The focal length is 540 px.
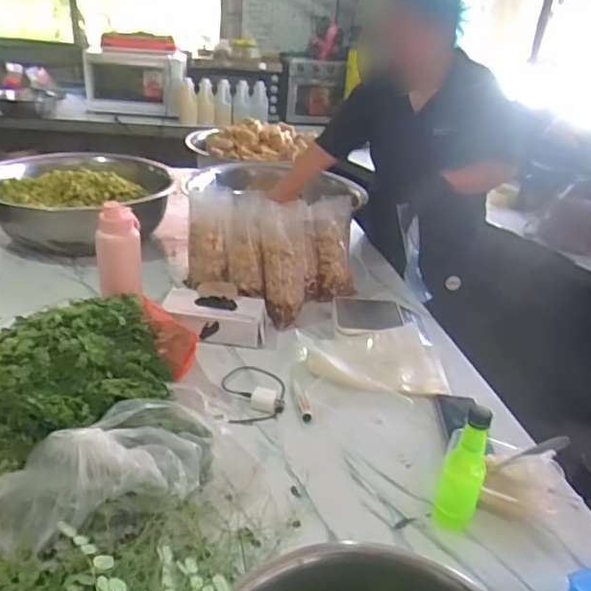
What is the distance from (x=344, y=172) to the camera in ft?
5.703

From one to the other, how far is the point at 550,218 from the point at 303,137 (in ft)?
3.152

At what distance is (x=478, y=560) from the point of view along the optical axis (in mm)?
754

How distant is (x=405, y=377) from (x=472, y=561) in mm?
392

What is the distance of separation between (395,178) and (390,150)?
83 mm

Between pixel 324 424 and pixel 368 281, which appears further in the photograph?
pixel 368 281

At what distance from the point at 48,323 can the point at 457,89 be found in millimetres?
1109

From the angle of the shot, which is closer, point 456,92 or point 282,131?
point 456,92

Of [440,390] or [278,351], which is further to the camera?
[278,351]

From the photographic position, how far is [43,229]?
4.924 ft

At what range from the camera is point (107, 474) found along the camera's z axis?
2.263 feet

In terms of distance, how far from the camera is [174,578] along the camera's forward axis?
42.7cm

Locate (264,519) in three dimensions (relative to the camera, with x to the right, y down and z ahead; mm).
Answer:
(-44, 320, 779)

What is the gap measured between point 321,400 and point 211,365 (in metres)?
0.240

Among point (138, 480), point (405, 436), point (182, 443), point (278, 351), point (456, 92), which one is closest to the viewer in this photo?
point (138, 480)

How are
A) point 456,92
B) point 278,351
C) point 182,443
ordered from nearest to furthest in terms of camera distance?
point 182,443, point 278,351, point 456,92

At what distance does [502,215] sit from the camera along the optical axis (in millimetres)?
2269

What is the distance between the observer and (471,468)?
75.8 cm

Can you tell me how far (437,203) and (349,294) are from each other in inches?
16.15

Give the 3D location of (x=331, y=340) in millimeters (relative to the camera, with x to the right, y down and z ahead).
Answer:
(77, 98, 1178)

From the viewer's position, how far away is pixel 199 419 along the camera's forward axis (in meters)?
0.825

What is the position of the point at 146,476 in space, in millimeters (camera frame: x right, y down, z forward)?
(-192, 232, 700)

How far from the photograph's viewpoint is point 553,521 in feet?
2.626
